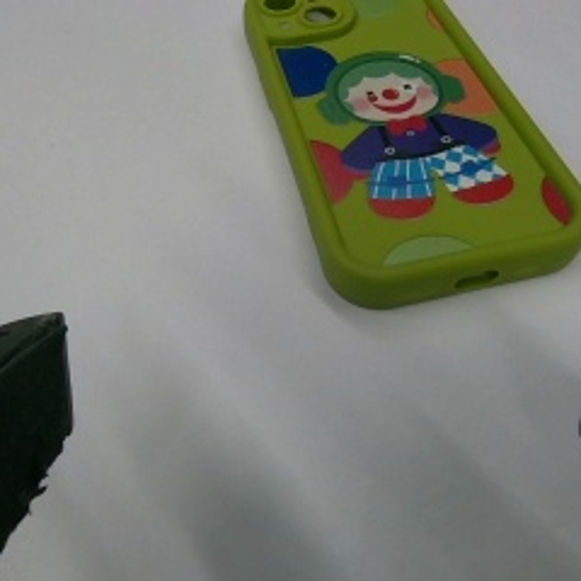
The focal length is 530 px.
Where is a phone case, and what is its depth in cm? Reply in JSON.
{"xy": [446, 199], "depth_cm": 14.8}
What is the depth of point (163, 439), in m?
0.128
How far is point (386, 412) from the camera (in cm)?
12.7
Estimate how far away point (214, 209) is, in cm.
16.6
